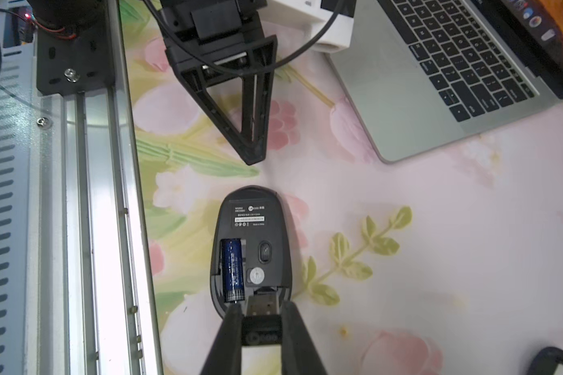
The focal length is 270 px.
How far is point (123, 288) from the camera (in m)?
0.22
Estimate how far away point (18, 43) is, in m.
0.30
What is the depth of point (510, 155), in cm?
27.5
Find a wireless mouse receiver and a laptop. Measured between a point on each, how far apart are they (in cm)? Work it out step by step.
Wireless mouse receiver: pixel (250, 254), depth ≈ 20.0 cm
Laptop: pixel (496, 18), depth ≈ 32.7 cm
Gap across the image ≈ 36.8 cm
Depth gap = 32.7 - 20.0 = 12.7 cm
Total distance = √(gap across the image² + depth gap²) = √(36.8² + 12.7²) = 38.9 cm
